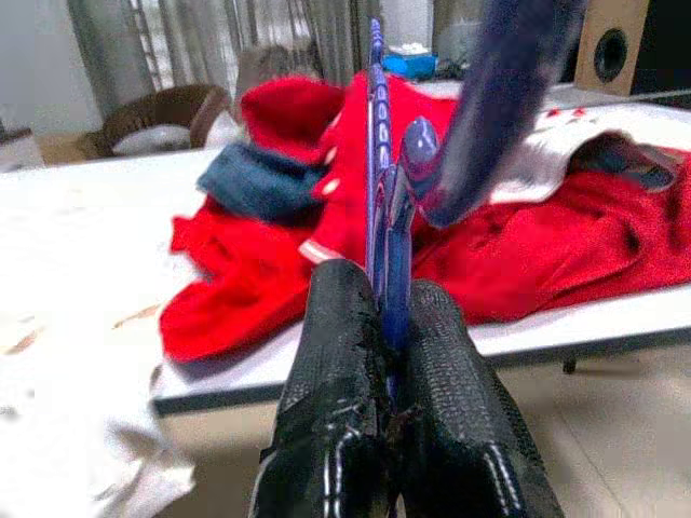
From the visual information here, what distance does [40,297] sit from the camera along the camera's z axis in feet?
1.178

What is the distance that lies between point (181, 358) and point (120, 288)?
5.95 inches

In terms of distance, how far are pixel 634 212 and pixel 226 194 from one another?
0.320 m

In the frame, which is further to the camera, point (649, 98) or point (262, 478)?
point (649, 98)

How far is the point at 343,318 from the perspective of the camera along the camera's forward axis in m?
0.070

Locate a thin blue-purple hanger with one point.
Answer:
[376, 162]

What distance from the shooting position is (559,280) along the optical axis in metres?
0.289

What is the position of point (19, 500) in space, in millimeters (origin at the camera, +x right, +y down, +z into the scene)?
(-163, 124, 222)

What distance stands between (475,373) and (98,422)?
254 millimetres

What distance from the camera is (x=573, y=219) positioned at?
1.118 ft

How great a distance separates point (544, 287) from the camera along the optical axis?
0.284 meters

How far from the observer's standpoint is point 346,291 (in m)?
0.077

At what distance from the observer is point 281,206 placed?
0.361 m

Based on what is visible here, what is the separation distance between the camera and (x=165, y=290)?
0.371 meters

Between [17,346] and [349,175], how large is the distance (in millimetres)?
259

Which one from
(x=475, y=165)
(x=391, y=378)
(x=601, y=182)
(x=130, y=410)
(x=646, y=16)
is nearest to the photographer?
(x=475, y=165)

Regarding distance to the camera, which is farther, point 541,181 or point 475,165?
point 541,181

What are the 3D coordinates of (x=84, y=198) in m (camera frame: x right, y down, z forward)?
(-0.373, -0.080, 0.627)
